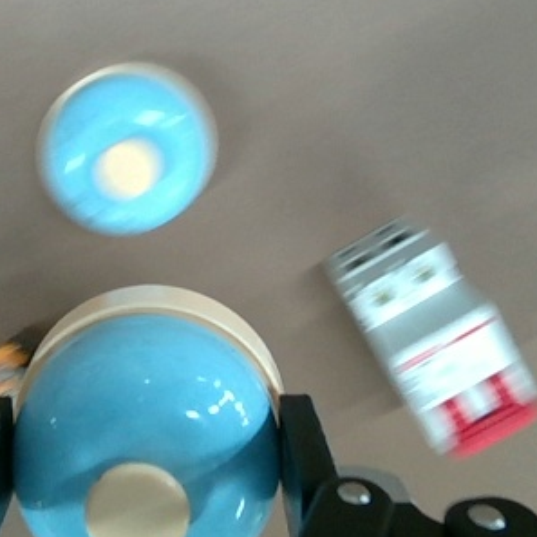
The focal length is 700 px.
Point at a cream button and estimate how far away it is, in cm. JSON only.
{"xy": [138, 516], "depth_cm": 12.7}
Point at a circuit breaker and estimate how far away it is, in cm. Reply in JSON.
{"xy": [438, 339], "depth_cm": 23.8}
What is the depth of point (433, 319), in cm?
24.4
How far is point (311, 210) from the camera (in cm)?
28.9
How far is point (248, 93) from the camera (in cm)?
27.6
